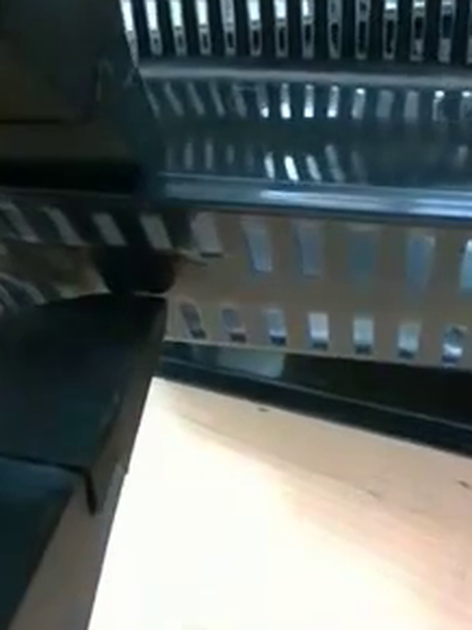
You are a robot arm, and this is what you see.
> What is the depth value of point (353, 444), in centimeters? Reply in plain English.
The distance from the camera to point (353, 444) is 19.2 centimetres.
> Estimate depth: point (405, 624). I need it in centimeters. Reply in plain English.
Point (405, 624) is at a depth of 17.0 centimetres.
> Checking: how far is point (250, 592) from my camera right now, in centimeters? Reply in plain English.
Looking through the camera, point (250, 592) is about 18.9 centimetres away.
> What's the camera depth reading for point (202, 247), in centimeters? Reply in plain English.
Point (202, 247) appears at a camera distance of 9.5 centimetres.
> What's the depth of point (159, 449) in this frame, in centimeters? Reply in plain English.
Point (159, 449) is at a depth of 21.7 centimetres.
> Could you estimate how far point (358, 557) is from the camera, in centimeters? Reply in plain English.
Measured from the camera, point (358, 557) is 18.0 centimetres away.
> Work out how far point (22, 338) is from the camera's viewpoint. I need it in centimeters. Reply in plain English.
The camera is separated from point (22, 338) by 9.2 centimetres.
